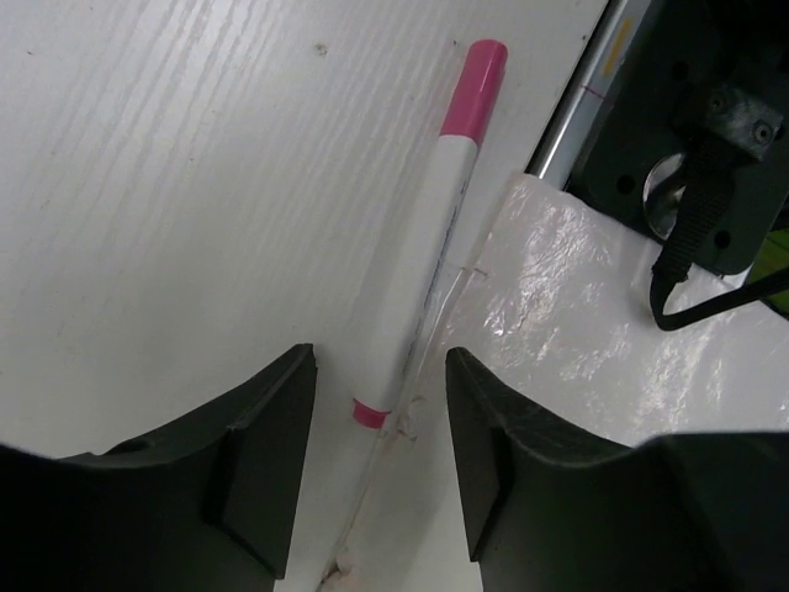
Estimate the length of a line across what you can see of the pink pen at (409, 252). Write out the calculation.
Physical size: about 12.2 cm
Endpoints: (355, 418), (479, 41)
Size in the image = sqrt((479 - 355)^2 + (418 - 41)^2) = 397 px
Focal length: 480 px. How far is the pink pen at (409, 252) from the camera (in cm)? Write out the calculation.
Distance from the camera = focal length * physical size / size in the image = 480 * 12.2 / 397 = 14.8 cm
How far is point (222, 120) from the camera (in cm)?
14.0
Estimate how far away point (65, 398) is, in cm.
14.1
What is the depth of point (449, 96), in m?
0.149
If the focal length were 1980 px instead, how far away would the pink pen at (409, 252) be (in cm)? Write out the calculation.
Distance from the camera = focal length * physical size / size in the image = 1980 * 12.2 / 397 = 60.8 cm
